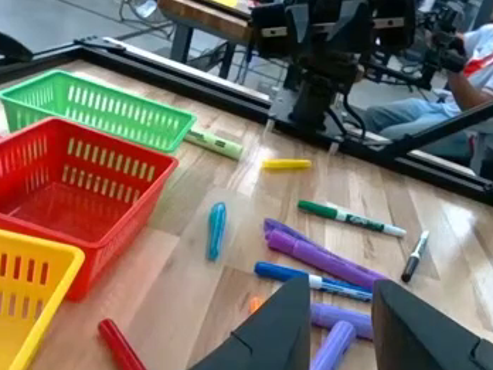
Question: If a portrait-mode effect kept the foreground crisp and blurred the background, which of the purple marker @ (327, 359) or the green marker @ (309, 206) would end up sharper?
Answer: the purple marker

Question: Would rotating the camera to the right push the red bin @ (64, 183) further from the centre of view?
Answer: yes

